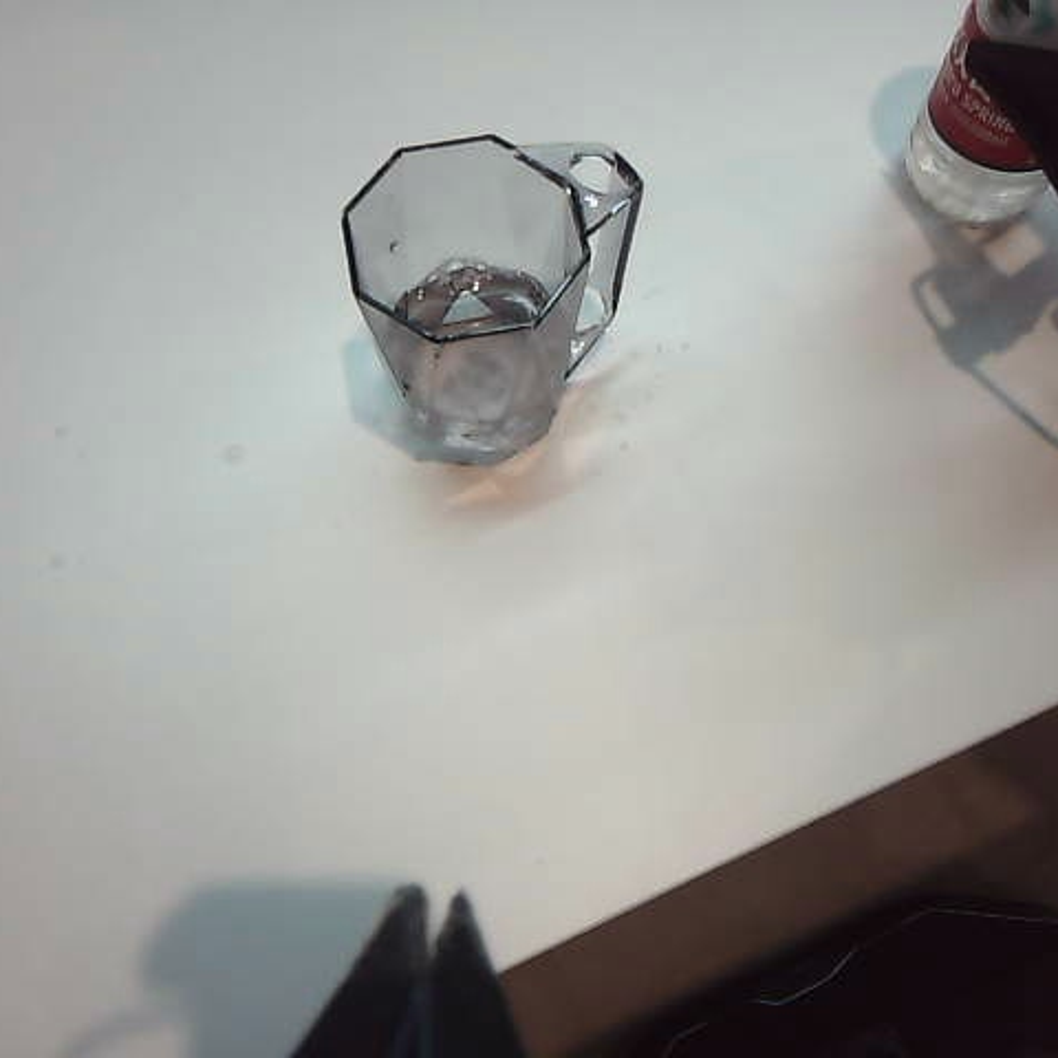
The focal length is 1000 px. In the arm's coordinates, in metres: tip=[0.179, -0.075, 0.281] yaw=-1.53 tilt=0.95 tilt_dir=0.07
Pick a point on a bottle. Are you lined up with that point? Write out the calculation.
Bottle: at (970, 166)
Where the gripper would land if lowered straight down: (530, 984)
Error right in the picture ≈ 0.179 m
Error up in the picture ≈ 0.313 m
Picture right, in the arm's axes = (cos(yaw), sin(yaw)) = (cos(-1.53), sin(-1.53)) = (0.041, -0.999)
Picture up, in the arm's axes = (-sin(yaw), cos(yaw)) = (0.999, 0.041)
Move = error right * picture right + error up * picture up = 0.179 * (0.041, -0.999) + 0.313 * (0.999, 0.041) = (0.320, -0.166) m
Goal = tip + move = (0.179, -0.075) + (0.320, -0.166) = (0.499, -0.241) m
Length of the move = sqrt(0.320^2 + (-0.166)^2) = 0.360 m
Lined up (within 0.02 m)? 0.360 >= 0.02, so no
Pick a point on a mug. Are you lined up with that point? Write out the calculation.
Mug: at (486, 243)
Where the gripper would land if lowered straight down: (530, 984)
Error right in the picture ≈ -0.019 m
Error up in the picture ≈ 0.249 m
Picture right, in the arm's axes = (cos(yaw), sin(yaw)) = (cos(-1.53), sin(-1.53)) = (0.041, -0.999)
Picture up, in the arm's axes = (-sin(yaw), cos(yaw)) = (0.999, 0.041)
Move = error right * picture right + error up * picture up = -0.019 * (0.041, -0.999) + 0.249 * (0.999, 0.041) = (0.248, 0.029) m
Goal = tip + move = (0.179, -0.075) + (0.248, 0.029) = (0.427, -0.046) m
Length of the move = sqrt(0.248^2 + 0.029^2) = 0.250 m
Lined up (within 0.02 m)? 0.250 >= 0.02, so no
